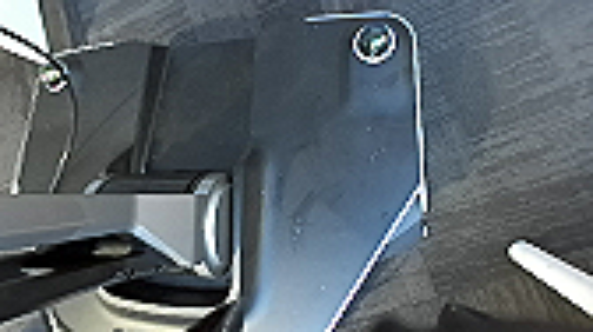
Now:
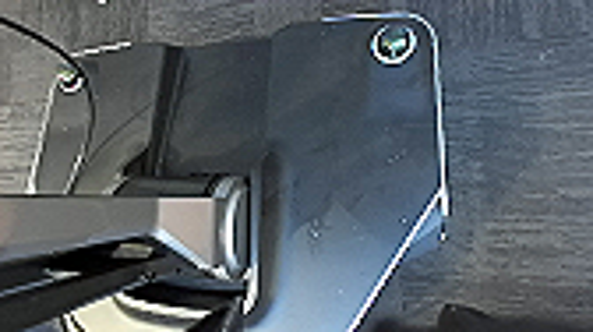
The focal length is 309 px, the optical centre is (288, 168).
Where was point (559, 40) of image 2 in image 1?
out of view
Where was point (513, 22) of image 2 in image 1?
out of view
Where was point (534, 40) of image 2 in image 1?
out of view
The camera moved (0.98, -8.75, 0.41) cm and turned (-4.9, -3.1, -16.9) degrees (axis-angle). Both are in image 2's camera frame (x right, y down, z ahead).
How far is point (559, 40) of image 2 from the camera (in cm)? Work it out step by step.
Same point in image 1: out of view, so can't triangulate
Depth ≈ 59.8 cm
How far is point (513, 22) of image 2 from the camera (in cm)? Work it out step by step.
Same point in image 1: out of view, so can't triangulate
Depth ≈ 62.2 cm
